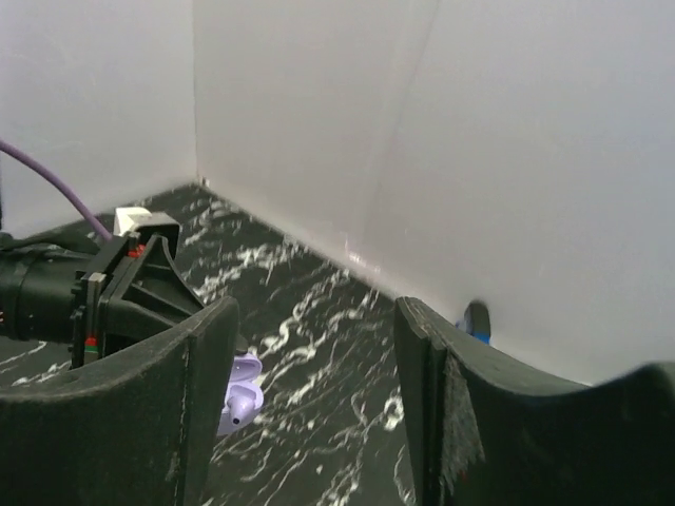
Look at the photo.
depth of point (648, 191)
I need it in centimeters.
44.0 centimeters.
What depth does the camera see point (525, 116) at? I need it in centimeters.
48.2 centimeters.
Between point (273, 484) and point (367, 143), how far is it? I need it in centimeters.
45.6 centimeters.
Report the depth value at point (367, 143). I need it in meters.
0.615 meters.
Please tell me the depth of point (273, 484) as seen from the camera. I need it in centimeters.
38.7 centimeters.
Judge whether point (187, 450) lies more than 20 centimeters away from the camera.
No.
